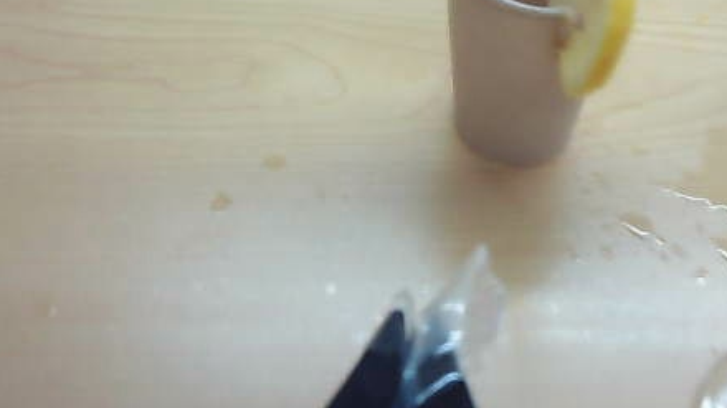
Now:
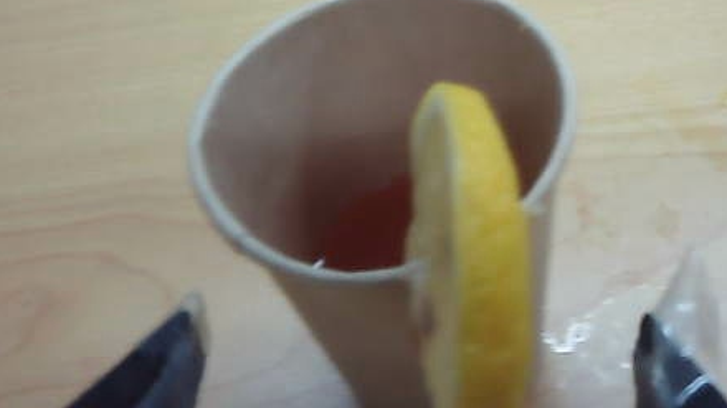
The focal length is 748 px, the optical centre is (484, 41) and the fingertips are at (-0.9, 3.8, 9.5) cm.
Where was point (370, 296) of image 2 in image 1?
[531, 25]
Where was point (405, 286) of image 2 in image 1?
[559, 16]
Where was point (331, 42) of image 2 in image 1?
out of view
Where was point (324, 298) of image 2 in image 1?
[498, 28]
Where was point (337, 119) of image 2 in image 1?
out of view
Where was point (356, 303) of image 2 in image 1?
[519, 30]
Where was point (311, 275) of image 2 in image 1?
[502, 1]
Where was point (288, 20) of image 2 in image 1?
out of view
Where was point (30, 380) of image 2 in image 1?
[252, 102]
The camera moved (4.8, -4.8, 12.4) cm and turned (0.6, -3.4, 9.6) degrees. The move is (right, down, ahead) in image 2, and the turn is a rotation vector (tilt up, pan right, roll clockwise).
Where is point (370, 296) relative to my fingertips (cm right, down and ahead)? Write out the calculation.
Same point in image 1: (531, 25)
Lens distortion: small
Without the rotation = (531, 25) rotated by (-0.6, 3.4, -9.6) degrees = (573, 21)
Disparity in y = 21 - 296 = -275 px
Pixels from centre = 21 - 41 = -20 px
Depth = (focal length × move down - pixels from centre × move ahead) / disparity = (748 × (-4.8) - (-20) × 12.4) / (-275) = (-3590.4 - (-248)) / (-275) = -3342.4 / (-275) = 12.2 cm
Right of the camera = (x - centre x) × depth / focal length = (370 - 484) × 12.2 / 748 = -1.9 cm
Down from the camera = (y - centre y) × depth / focal length = (296 - 41) × 12.2 / 748 = 4.2 cm
Offset = (right, down, depth) - fingertips = (-1.9, 4.2, 12.2) - (-0.9, 3.8, 9.5) = (-1.0, 0.4, 2.7) cm
If I closed now, would that point be between the fingertips? no
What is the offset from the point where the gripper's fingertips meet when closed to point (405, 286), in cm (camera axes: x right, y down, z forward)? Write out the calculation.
Same point in image 1: (559, 16)
Lens distortion: small
Without the rotation = (559, 16) rotated by (-0.6, 3.4, -9.6) degrees = (599, 8)
Disparity in y = 8 - 286 = -278 px
Pixels from centre = 8 - 41 = -33 px
Depth = (focal length × move down - pixels from centre × move ahead) / disparity = (748 × (-4.8) - (-33) × 12.4) / (-278) = (-3590.4 - (-409.2)) / (-278) = -3181.2 / (-278) = 11.4 cm
Right of the camera = (x - centre x) × depth / focal length = (405 - 484) × 11.4 / 748 = -1.2 cm
Down from the camera = (y - centre y) × depth / focal length = (286 - 41) × 11.4 / 748 = 3.7 cm
Offset = (right, down, depth) - fingertips = (-1.2, 3.7, 11.4) - (-0.9, 3.8, 9.5) = (-0.3, -0.1, 1.9) cm
If I closed now, would that point be between the fingertips? no
